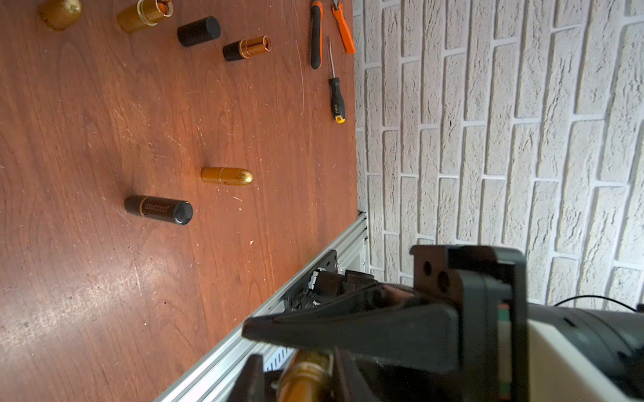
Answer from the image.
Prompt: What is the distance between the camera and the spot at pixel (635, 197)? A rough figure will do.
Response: 583 mm

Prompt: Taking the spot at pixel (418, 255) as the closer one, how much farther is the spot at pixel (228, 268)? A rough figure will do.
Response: 248 mm

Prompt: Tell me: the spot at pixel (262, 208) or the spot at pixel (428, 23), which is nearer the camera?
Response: the spot at pixel (262, 208)

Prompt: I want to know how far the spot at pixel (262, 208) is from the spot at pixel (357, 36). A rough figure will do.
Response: 516 mm

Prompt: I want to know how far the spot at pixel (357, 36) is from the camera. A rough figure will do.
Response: 735 mm

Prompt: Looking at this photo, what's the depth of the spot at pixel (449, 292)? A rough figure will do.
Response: 127 mm

